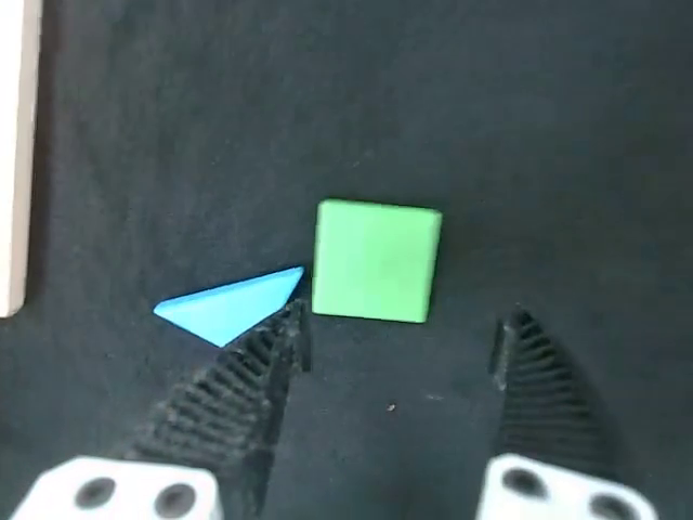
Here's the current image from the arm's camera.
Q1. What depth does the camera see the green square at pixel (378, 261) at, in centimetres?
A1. roughly 14.8 cm

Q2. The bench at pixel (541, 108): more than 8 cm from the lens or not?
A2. yep

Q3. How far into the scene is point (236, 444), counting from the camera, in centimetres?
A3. roughly 8.5 cm

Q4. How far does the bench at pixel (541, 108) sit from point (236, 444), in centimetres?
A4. roughly 12.5 cm

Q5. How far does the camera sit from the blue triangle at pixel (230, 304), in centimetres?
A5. roughly 15.4 cm

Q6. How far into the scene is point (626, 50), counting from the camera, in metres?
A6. roughly 0.144 m

